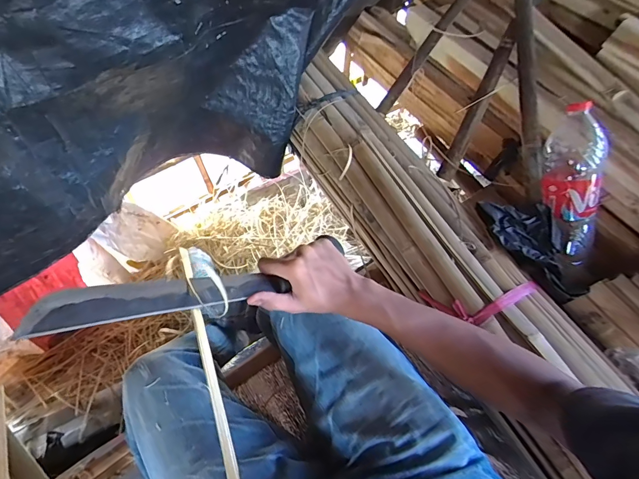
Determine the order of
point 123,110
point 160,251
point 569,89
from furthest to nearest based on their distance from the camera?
point 160,251, point 569,89, point 123,110

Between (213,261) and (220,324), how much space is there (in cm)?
29.5

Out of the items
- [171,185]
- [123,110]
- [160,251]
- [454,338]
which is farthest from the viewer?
[171,185]

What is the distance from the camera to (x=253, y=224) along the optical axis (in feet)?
4.048

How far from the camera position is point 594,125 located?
0.653 meters

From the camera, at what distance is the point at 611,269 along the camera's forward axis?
777mm

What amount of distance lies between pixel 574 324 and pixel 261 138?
65.8cm

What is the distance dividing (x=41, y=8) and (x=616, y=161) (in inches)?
35.04

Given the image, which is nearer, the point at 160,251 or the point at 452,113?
the point at 452,113

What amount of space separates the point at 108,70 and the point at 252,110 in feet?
0.986

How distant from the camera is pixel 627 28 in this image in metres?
0.685

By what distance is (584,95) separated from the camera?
754 millimetres

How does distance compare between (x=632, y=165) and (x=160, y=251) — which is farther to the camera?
(x=160, y=251)

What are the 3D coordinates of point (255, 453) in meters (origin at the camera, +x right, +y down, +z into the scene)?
(-0.089, 0.291, 0.490)

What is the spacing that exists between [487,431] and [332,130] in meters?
0.599

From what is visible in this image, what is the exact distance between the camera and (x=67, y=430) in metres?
0.896

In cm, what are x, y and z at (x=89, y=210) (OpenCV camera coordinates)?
(-48.2, -6.0, 71.6)

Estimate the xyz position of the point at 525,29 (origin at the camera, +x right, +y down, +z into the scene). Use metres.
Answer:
(0.381, -0.395, 0.733)

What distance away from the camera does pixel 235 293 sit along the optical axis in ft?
1.425

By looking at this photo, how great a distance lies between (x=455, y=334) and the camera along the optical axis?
45.8 cm

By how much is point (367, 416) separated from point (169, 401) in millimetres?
281

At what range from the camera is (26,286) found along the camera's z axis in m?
0.805

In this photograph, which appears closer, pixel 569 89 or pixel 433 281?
pixel 433 281
